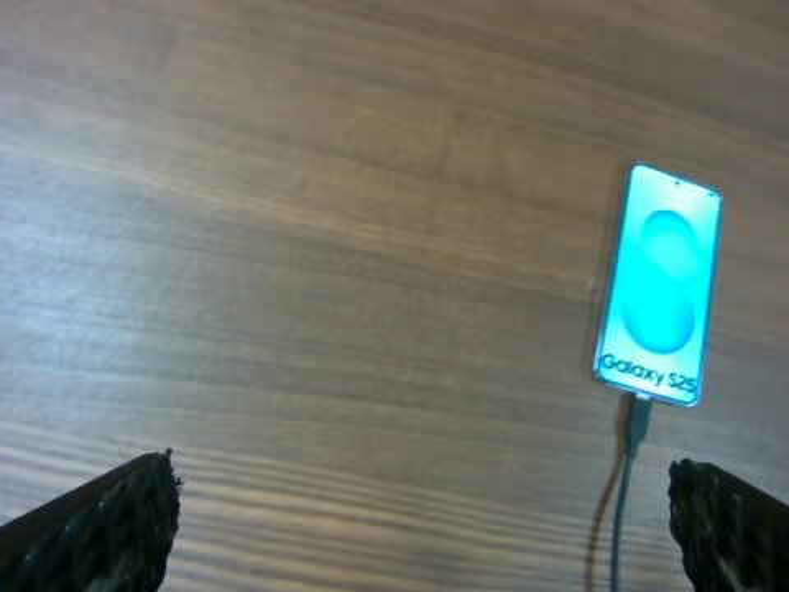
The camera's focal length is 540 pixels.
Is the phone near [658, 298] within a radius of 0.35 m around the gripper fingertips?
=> Yes
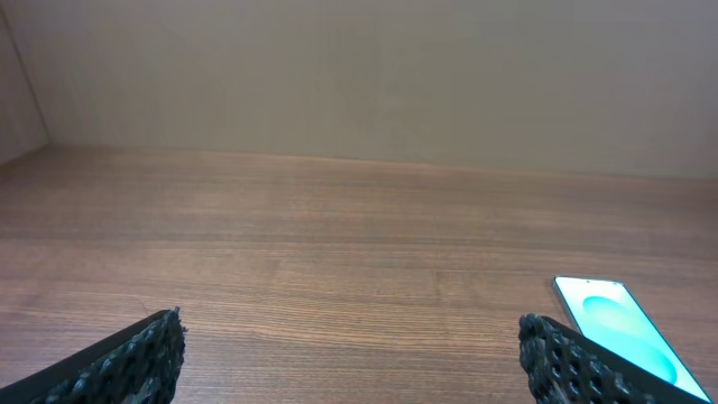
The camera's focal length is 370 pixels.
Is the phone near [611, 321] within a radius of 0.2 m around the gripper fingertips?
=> No
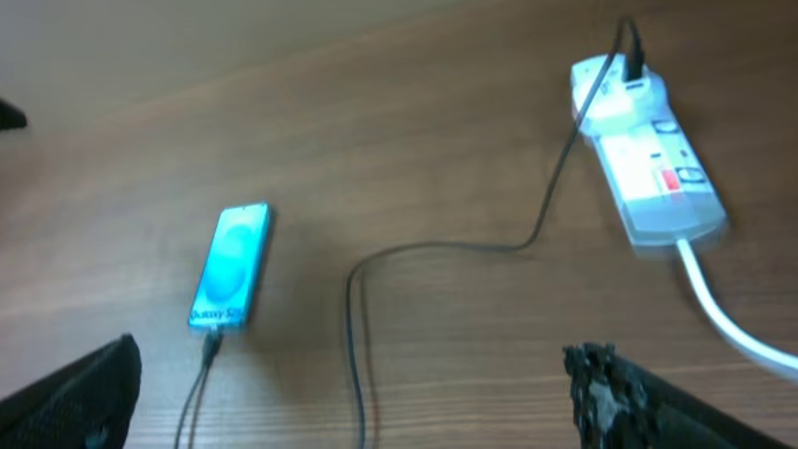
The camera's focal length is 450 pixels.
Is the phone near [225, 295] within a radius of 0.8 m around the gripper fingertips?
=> Yes
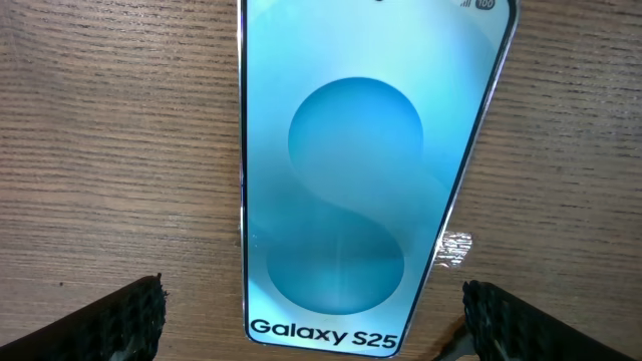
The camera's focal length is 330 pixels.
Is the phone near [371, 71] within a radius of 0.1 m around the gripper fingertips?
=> Yes
